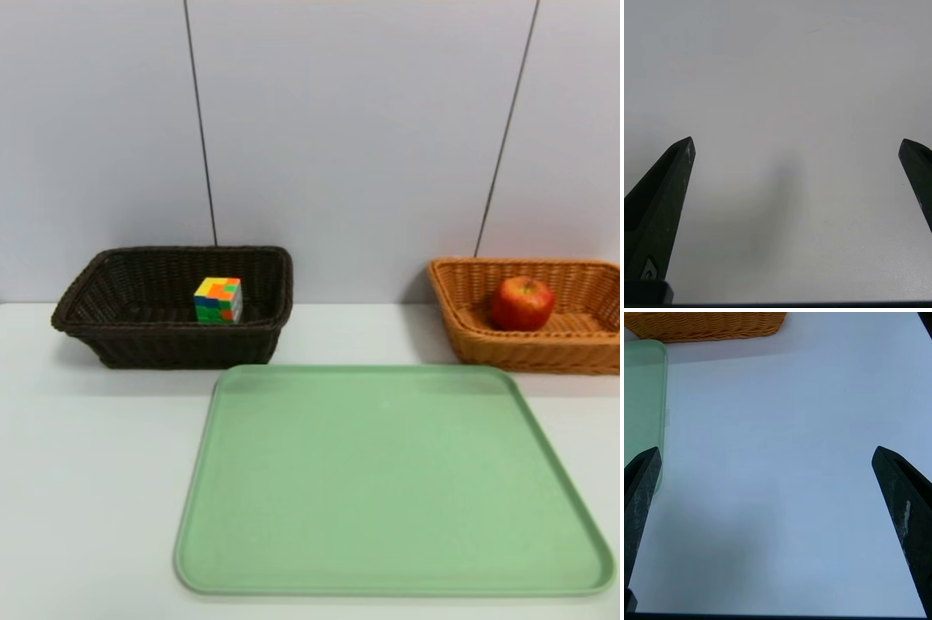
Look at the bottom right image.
In the depth comparison of the point at [763, 563] and the point at [655, 419], the closer one is the point at [763, 563].
In the depth comparison of the point at [775, 527] and the point at [864, 370], the closer one is the point at [775, 527].
The distance between the camera and the point at [671, 585] comes out to twenty-seven centimetres.
From where the picture was taken, the point at [740, 575] is about twenty-eight centimetres away.
